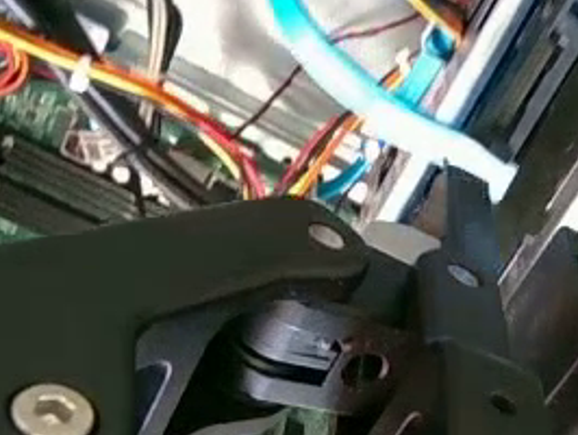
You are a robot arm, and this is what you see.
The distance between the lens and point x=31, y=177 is 15 in.
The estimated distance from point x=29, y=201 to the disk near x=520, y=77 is 9 in.
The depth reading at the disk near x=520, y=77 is 8 in.
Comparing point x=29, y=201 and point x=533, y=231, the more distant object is point x=29, y=201.
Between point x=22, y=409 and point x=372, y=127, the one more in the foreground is point x=22, y=409.
